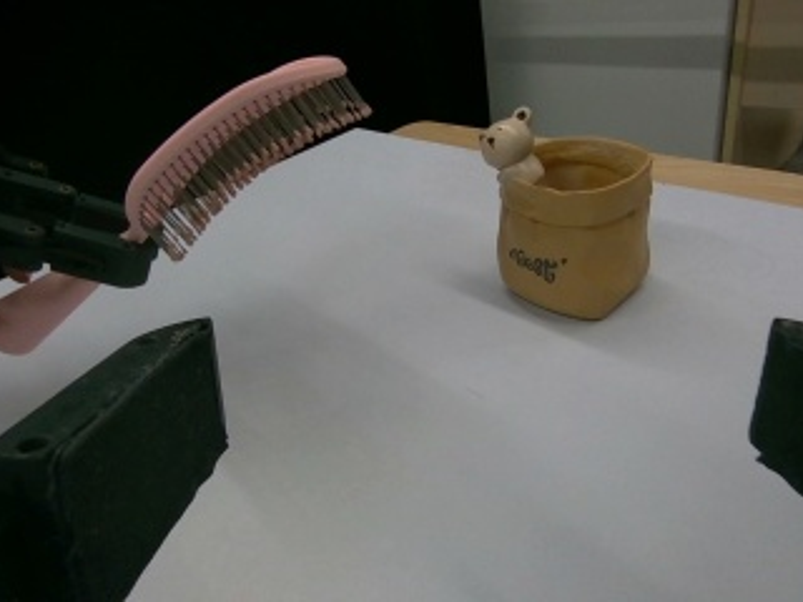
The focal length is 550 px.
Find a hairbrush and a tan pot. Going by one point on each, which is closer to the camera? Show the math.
Hairbrush: at (294, 106), depth: about 22.1 cm
Tan pot: at (575, 252), depth: about 27.1 cm
Depths: 22.1 < 27.1
Closer: hairbrush
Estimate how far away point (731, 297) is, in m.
0.29
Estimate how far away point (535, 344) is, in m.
0.29
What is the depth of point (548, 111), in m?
1.67
